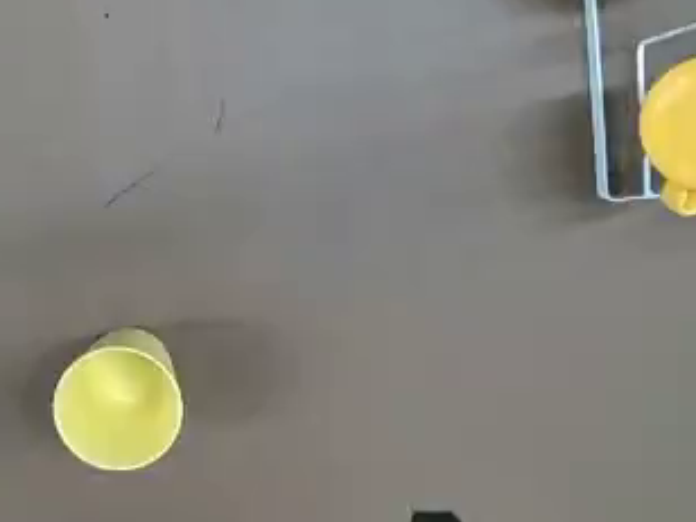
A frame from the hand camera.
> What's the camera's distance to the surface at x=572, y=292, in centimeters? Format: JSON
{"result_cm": 62.0}
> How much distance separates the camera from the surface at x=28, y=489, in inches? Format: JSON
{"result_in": 23.3}
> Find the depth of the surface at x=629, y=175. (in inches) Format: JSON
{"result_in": 23.9}
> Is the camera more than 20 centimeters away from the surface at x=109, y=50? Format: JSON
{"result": true}
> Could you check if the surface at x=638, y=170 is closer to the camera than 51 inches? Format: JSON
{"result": true}
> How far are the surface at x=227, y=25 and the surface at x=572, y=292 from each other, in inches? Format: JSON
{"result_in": 11.5}
